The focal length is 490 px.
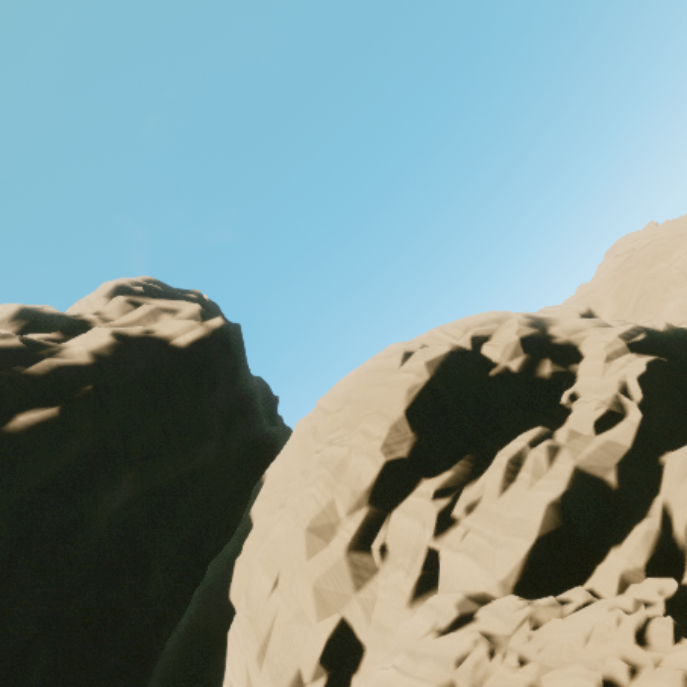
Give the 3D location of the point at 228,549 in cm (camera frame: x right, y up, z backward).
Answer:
(-466, -853, -2062)

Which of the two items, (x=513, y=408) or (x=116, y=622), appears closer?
(x=513, y=408)

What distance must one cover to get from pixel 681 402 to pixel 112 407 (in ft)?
85.8

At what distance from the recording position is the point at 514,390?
17.9 meters

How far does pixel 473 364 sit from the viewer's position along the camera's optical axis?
1858 cm

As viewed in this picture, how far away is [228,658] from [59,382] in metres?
17.7

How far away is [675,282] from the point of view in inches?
1191

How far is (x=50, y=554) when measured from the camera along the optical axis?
21.6 meters

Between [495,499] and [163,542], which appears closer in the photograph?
[495,499]

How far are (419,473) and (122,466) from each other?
56.0 feet

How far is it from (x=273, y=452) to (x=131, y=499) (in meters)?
9.04

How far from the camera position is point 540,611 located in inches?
390

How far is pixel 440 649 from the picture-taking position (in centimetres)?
931

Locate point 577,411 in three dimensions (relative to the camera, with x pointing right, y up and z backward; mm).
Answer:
(8096, -2376, -16144)

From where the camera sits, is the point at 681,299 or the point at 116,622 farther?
the point at 681,299

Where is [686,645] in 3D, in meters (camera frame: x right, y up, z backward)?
(5.43, -4.78, -7.30)

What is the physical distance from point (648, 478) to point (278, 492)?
13331 mm

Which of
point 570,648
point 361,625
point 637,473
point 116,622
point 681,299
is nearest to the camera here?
point 570,648

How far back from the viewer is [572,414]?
16144mm

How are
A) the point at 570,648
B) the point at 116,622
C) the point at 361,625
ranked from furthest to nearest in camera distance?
the point at 116,622, the point at 361,625, the point at 570,648

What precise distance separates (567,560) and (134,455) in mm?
21463

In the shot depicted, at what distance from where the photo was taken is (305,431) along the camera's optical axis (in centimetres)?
2101

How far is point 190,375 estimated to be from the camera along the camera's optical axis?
30.9 metres
